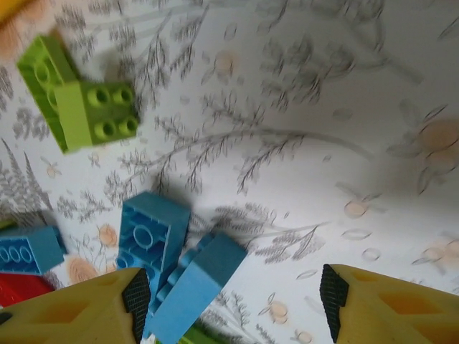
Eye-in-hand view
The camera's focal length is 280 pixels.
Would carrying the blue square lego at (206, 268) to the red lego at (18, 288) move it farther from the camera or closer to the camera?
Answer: Farther.
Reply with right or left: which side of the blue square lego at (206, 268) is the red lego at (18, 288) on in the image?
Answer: Left.
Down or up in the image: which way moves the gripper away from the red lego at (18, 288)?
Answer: Up.
